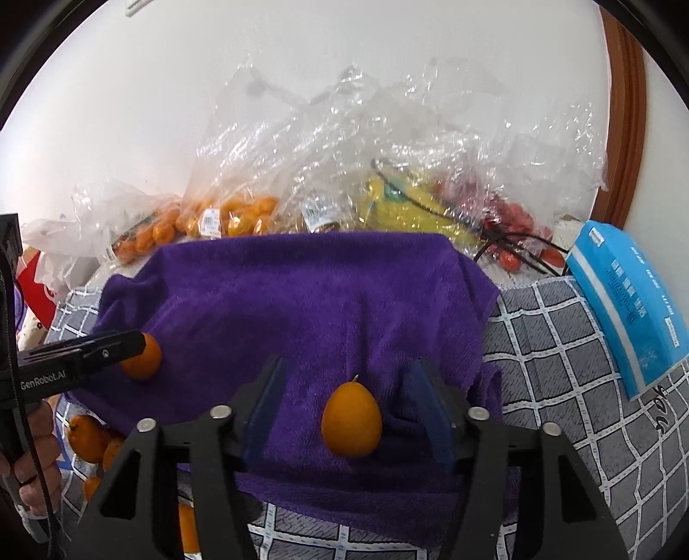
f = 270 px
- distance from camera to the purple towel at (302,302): 22.1 centimetres
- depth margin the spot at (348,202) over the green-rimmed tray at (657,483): Not in view
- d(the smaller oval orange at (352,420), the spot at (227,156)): 33.7 centimetres
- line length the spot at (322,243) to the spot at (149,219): 31.5 centimetres
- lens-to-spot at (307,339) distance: 19.2 centimetres
